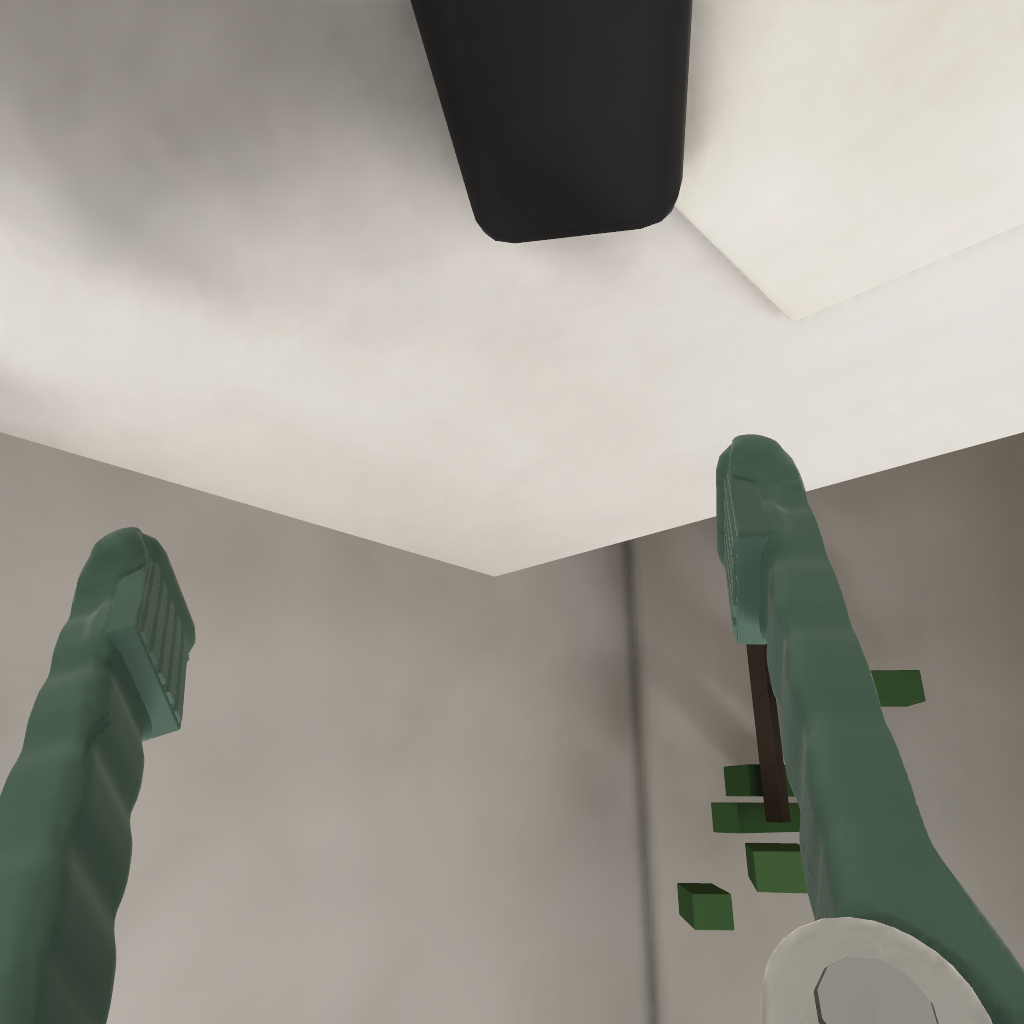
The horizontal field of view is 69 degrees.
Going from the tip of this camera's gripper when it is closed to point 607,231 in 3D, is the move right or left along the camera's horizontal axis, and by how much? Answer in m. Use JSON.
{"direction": "right", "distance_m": 0.042}

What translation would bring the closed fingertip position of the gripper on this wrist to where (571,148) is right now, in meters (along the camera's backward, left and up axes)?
(-0.006, -0.029, 0.096)

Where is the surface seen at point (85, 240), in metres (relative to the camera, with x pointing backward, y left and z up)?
(-0.260, 0.149, 0.095)

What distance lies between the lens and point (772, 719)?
4.104 ft

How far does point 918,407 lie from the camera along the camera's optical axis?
368 millimetres

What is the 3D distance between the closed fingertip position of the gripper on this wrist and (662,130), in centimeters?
11.1

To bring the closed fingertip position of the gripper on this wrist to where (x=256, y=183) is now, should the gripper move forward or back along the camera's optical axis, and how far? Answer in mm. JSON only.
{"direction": "forward", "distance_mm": 60}

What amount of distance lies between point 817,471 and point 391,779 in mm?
987

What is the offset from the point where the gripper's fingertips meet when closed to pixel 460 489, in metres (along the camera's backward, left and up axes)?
(-0.289, 0.017, 0.021)

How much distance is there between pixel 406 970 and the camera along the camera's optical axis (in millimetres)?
1158

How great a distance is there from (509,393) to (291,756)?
921 millimetres

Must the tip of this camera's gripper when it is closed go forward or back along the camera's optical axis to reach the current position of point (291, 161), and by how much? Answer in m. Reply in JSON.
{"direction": "forward", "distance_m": 0.052}

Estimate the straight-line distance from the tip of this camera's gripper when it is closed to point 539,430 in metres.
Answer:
0.223

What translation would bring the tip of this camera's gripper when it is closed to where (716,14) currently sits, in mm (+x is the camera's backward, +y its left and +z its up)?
(-1, -63, 125)

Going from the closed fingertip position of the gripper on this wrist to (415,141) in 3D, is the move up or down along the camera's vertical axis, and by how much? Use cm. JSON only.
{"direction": "up", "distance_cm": 11.6}

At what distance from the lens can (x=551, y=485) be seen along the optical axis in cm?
45.9

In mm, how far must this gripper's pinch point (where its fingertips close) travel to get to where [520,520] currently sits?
341

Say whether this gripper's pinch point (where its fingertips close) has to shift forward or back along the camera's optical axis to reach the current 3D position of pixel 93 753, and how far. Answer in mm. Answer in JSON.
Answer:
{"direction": "back", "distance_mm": 63}

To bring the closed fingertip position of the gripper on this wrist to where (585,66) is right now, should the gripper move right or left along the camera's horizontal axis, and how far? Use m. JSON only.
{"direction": "right", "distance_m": 0.031}

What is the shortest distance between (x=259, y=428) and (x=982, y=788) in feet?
4.476
